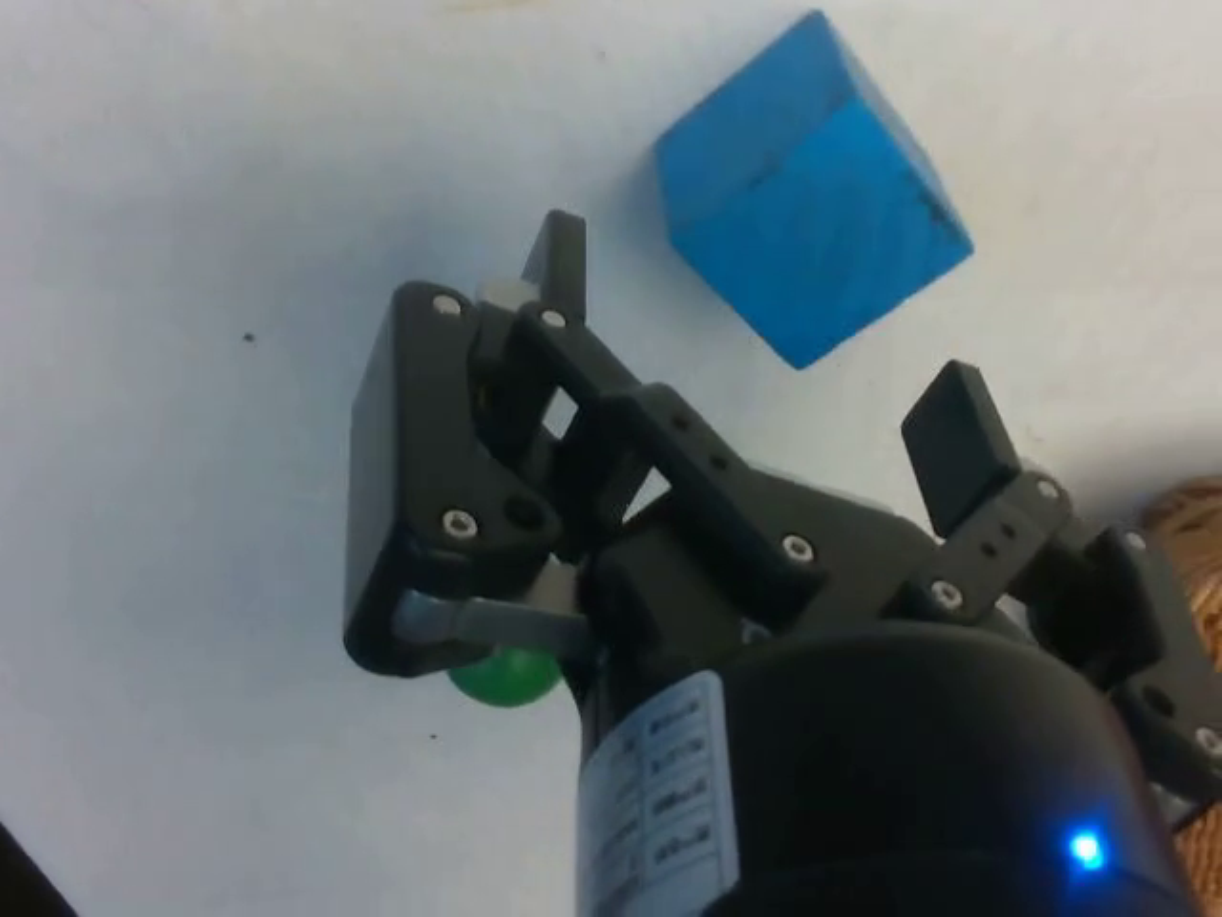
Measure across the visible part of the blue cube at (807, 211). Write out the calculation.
Actual size: about 6.7 cm
Edges: (718, 89), (883, 314)
Apparent size = sqrt((883 - 718)^2 + (314 - 89)^2) = 279 px
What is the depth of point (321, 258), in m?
0.307
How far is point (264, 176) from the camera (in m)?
0.291
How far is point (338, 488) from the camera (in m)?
0.359
